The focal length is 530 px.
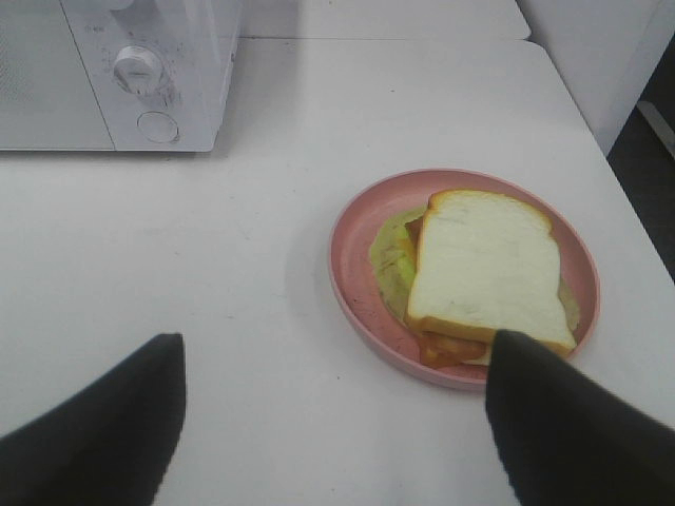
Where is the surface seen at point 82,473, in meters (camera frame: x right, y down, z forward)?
(-0.035, 0.033, 0.073)

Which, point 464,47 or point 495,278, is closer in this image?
point 495,278

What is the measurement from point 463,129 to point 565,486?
1.699 ft

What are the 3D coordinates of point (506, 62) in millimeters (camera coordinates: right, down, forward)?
(211, -212, 660)

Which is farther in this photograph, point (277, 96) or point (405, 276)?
point (277, 96)

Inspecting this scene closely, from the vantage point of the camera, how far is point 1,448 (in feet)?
0.243

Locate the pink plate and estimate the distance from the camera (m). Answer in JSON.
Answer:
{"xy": [359, 265], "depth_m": 0.433}

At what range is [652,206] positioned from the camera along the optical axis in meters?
1.539

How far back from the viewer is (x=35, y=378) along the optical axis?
374 mm

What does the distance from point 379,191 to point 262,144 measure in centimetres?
14.9

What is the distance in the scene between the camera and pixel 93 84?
454mm

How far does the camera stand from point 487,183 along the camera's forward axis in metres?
0.468

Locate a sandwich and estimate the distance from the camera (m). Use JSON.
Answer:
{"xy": [486, 279], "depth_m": 0.373}

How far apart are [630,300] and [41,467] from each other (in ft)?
1.499

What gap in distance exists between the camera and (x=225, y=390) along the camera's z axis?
37.1 cm

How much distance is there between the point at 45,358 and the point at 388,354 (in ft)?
0.809

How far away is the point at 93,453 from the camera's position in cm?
7.7

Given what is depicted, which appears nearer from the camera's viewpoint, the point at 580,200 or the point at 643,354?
the point at 643,354

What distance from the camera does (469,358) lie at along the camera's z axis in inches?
14.27
